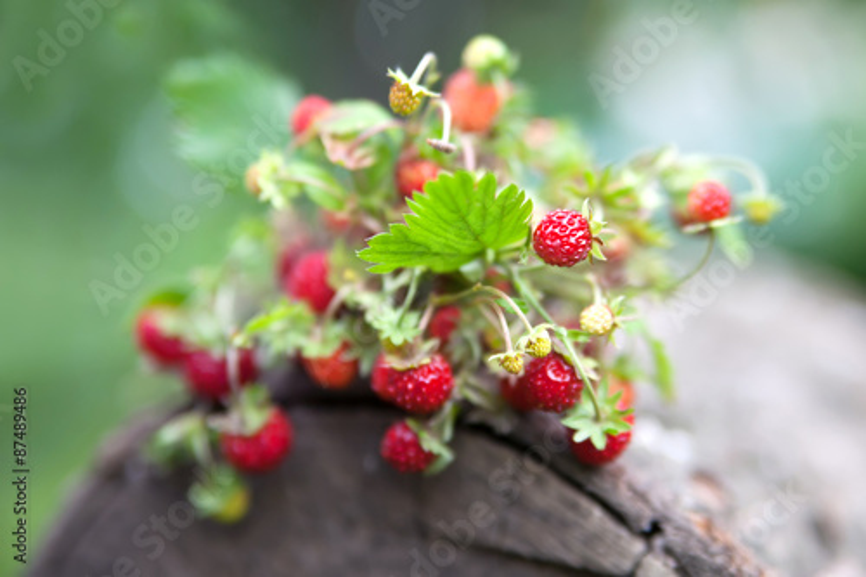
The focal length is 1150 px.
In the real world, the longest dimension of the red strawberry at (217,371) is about 1.4 cm.
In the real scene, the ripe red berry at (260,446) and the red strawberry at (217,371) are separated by 2.0 cm, point to point.
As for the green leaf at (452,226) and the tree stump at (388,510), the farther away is the tree stump.
